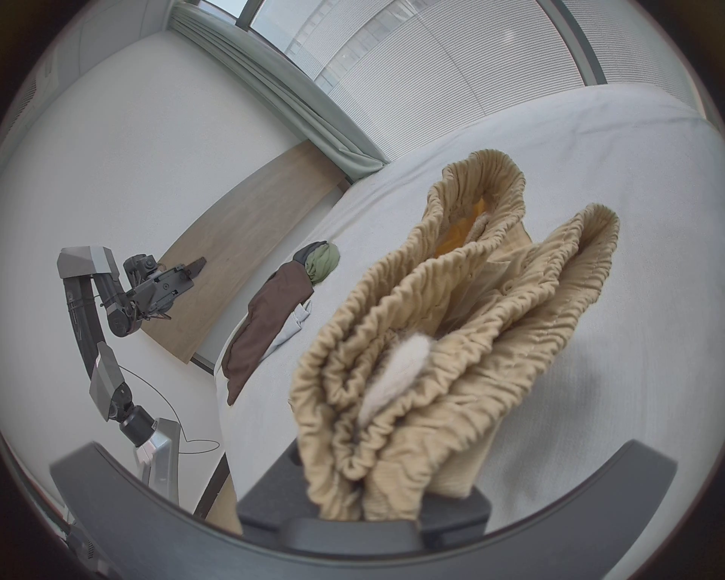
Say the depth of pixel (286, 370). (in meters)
~0.317 meters
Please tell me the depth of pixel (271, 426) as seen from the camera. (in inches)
~9.3 inches
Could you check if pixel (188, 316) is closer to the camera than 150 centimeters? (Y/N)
Y
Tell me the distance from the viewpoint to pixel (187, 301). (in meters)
~0.694 meters
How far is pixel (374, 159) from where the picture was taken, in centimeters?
~109.6 centimeters
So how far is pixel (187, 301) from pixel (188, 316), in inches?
~2.6 inches
